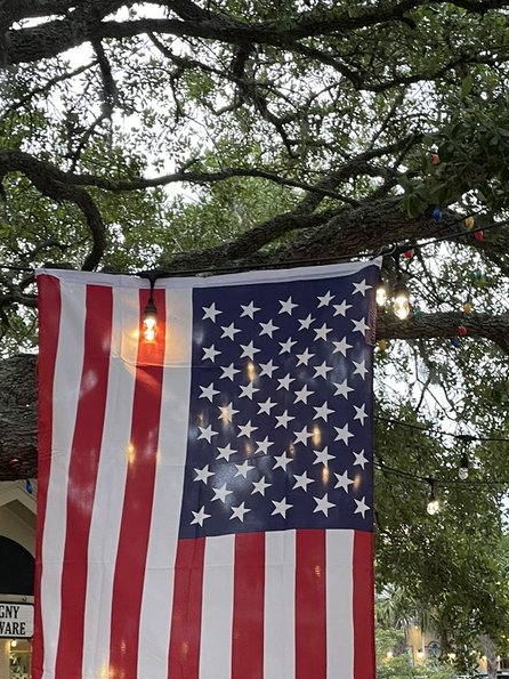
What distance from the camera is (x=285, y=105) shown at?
10274 millimetres

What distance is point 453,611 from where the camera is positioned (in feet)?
33.7

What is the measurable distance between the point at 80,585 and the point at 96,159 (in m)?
7.16

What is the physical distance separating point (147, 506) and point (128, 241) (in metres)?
7.21

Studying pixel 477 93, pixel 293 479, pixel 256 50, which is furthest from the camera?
pixel 256 50

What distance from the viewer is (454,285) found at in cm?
981

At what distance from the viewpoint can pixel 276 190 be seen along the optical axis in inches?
473

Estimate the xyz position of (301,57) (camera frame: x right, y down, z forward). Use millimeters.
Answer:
(442, -2589, 9545)

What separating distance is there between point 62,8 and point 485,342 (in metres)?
5.02

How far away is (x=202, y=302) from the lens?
13.0 ft

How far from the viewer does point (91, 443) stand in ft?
12.6

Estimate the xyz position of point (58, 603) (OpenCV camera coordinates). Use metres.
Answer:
(-0.75, 1.01, 3.65)

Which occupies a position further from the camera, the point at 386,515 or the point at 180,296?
the point at 386,515

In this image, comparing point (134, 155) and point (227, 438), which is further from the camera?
point (134, 155)

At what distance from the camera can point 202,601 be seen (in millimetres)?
3479

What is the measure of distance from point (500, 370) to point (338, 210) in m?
3.31

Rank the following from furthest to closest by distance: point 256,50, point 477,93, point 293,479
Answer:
point 256,50
point 477,93
point 293,479

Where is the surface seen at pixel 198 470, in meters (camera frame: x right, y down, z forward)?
(-0.21, 0.50, 3.68)

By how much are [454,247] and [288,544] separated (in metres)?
6.37

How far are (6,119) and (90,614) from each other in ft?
22.4

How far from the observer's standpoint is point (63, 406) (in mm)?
3913

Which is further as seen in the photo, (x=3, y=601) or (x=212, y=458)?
(x=3, y=601)

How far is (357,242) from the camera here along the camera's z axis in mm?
6283
